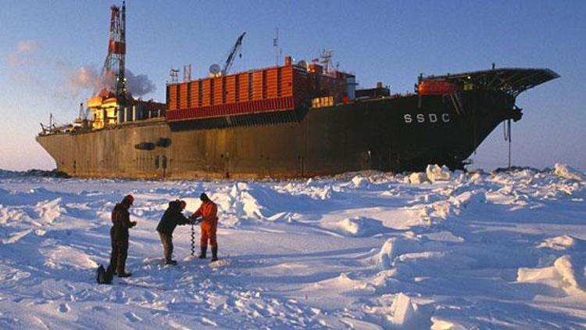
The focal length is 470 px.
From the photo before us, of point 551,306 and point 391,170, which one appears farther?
point 391,170

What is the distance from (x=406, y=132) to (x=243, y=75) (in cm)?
1149

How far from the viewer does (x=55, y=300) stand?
5.66m

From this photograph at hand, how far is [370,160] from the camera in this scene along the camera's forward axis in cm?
2559

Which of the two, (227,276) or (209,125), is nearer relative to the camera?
(227,276)

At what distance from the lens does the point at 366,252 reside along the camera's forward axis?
8258 mm

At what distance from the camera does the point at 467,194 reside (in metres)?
13.0

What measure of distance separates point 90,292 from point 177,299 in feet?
4.34

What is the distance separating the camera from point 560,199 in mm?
13945

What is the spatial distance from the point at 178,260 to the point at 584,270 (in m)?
6.07

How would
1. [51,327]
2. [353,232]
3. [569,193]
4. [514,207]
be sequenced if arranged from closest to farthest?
[51,327] → [353,232] → [514,207] → [569,193]

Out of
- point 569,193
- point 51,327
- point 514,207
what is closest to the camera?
point 51,327

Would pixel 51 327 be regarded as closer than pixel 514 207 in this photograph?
Yes

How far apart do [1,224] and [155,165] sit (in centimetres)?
2408

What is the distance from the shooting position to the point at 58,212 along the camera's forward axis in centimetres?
1316

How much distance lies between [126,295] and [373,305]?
10.1 ft

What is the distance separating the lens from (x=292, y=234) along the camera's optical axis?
9.89 metres

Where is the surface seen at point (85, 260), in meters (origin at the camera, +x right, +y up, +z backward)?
(-3.65, -1.67, -8.24)

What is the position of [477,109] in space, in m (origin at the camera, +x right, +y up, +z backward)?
(9.55, 2.89, -24.20)

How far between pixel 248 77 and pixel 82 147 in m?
22.8

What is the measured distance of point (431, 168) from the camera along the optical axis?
2095 cm

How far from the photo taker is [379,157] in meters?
25.4

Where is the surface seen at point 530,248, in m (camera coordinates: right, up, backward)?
(4.07, -1.42, -8.02)
